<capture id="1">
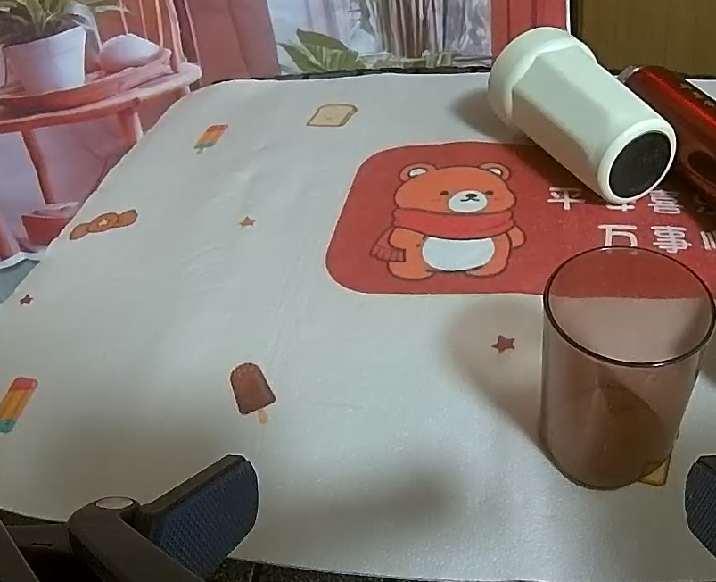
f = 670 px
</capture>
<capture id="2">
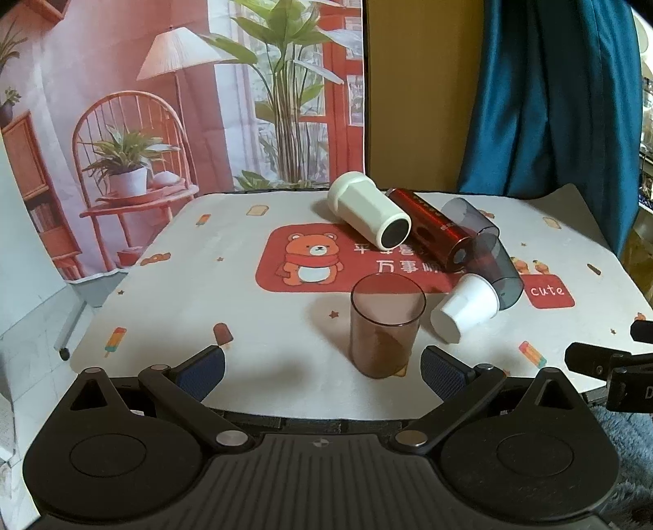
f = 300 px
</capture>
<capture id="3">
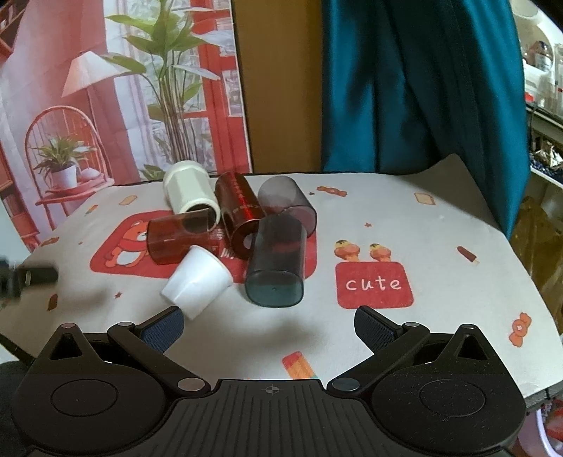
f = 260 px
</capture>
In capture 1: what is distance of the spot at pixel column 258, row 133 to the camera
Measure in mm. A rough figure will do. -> 590mm.
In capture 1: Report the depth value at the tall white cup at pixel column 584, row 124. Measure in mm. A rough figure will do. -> 412mm.
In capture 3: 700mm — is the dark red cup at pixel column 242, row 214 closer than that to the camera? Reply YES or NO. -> YES.
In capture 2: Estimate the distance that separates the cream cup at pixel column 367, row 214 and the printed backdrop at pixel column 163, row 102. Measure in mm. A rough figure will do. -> 647mm.
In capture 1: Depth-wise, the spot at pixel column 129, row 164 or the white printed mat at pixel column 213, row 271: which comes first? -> The white printed mat at pixel column 213, row 271.
